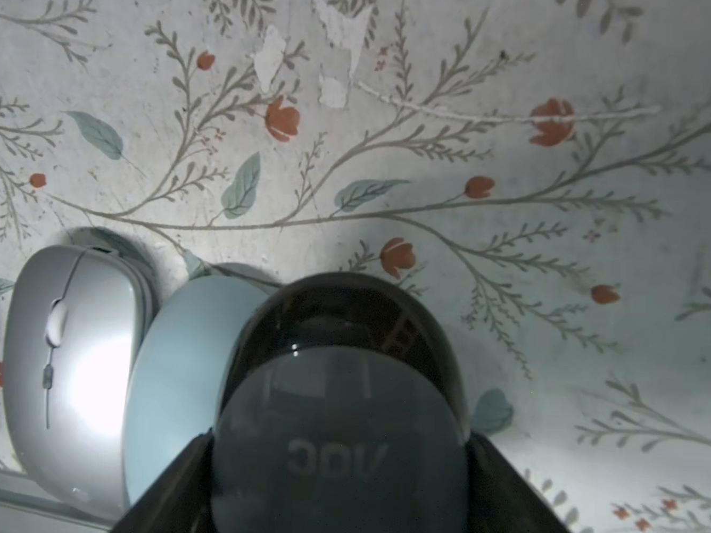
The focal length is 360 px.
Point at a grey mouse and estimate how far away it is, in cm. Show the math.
Pixel: (80, 314)
Edges: (56, 497), (90, 248)
Span in pixels = √((90 − 56)² + (497 − 248)²) = 251 px
Real span ≈ 9.7 cm
Distance = focal length × real span ÷ span in pixels = 360 × 9.7 ÷ 251 = 13.9 cm
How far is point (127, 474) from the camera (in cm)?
12.4
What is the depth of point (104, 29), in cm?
12.9
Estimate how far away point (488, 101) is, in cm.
10.7
